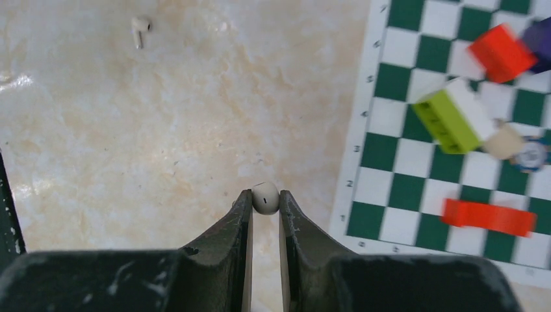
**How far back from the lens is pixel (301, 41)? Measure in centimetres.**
~29.2 cm

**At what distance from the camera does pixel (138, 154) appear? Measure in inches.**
~11.6 in

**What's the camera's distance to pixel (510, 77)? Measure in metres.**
~0.274 m

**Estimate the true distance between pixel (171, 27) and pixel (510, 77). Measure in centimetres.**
~34.5 cm

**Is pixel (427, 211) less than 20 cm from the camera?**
No

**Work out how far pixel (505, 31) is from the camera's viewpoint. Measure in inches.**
~10.5 in

